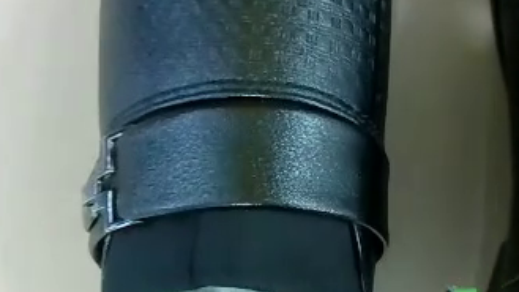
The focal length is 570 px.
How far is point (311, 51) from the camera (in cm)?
12.2
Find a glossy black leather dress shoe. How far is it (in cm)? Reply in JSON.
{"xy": [237, 187], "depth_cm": 11.1}
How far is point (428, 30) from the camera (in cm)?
19.0
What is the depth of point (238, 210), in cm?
11.1
